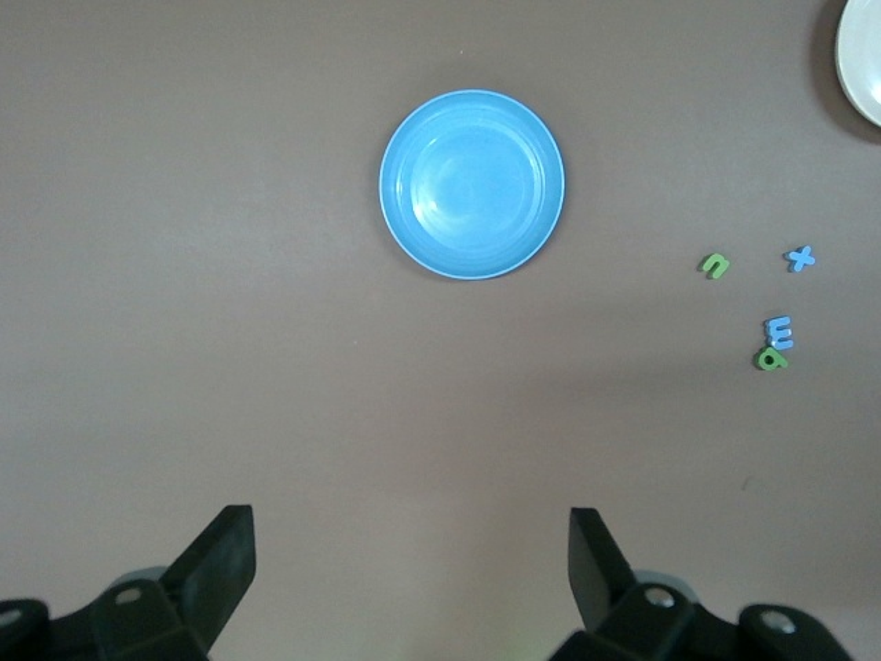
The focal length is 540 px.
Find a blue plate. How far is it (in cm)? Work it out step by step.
Pixel: (472, 183)
Endpoints: (405, 251), (538, 117)
Span in the image = sqrt((538 - 405)**2 + (251 - 117)**2) = 189 px
Actual span ~ 20.0 cm
Depth = focal length * actual span / span in the image = 540 * 20.0 / 189 = 57.1 cm
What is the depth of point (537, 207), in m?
0.590
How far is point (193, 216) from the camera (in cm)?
60.8
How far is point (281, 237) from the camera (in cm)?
61.0
